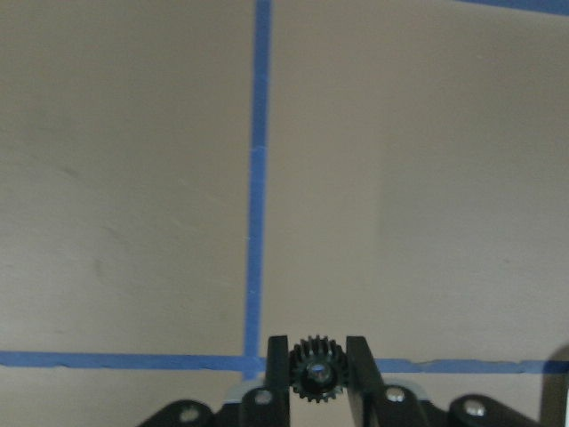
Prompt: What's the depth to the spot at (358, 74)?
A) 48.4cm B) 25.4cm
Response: B

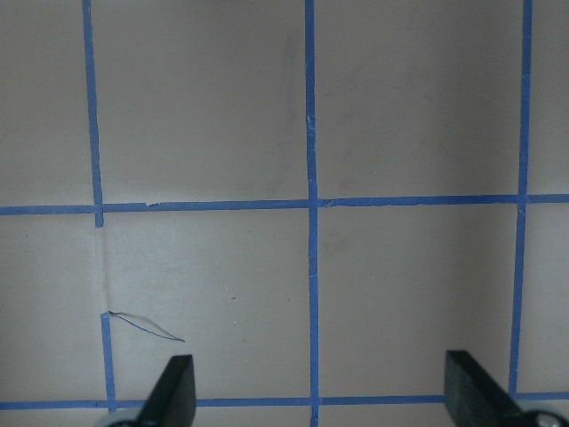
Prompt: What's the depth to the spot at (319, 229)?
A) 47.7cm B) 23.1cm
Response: A

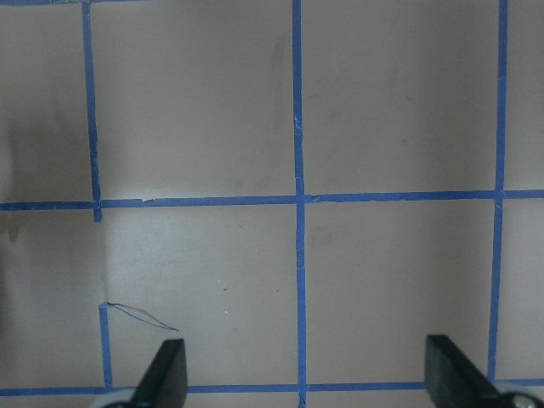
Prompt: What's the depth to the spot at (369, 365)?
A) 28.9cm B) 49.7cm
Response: B

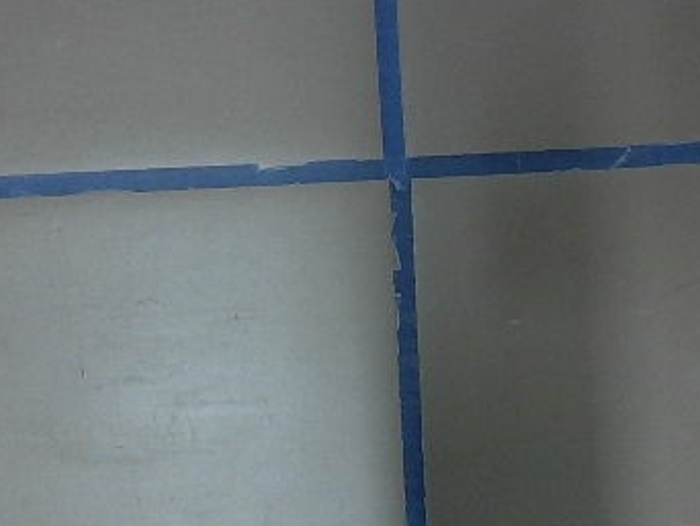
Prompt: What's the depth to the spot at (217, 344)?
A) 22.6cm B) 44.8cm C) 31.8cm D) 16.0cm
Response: B

